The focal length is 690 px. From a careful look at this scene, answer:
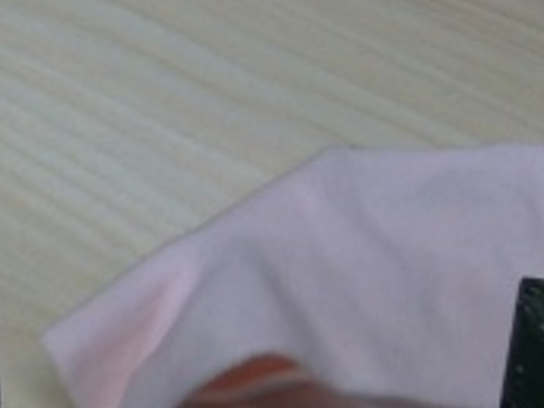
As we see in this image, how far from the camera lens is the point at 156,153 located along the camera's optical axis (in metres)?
0.200

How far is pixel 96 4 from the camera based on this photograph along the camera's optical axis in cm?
22.3

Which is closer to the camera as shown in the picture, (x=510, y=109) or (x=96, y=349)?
(x=96, y=349)

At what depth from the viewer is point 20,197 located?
0.192 meters

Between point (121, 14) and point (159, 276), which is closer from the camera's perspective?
point (159, 276)

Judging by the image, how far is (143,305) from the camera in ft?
0.539

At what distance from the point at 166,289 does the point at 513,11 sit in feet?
0.460

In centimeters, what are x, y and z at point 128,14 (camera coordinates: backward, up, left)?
(-22.2, 6.0, 4.6)

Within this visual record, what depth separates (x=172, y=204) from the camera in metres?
0.193

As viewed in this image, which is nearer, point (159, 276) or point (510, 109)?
point (159, 276)

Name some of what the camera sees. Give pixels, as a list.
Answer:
- pink cloth (406, 368)

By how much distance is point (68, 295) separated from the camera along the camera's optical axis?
7.11 inches

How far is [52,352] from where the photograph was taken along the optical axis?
163mm

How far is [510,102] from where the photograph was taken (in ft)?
0.695

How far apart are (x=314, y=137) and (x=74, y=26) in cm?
8.5

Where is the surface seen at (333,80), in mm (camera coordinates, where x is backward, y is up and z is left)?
(-213, 36, -17)

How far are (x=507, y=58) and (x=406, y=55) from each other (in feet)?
0.097

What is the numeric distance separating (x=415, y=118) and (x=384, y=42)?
2.8cm
